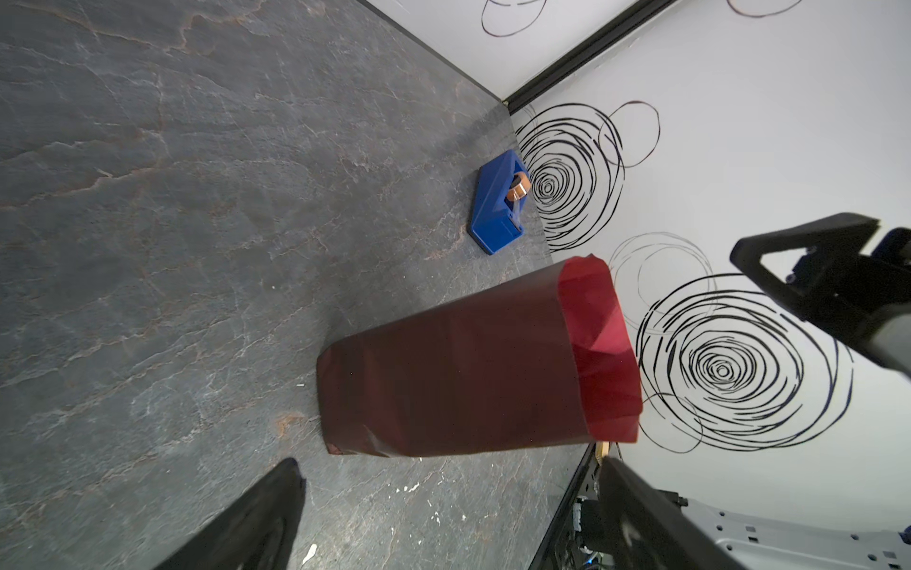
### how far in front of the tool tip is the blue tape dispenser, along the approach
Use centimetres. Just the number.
40.8

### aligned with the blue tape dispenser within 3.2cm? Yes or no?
no

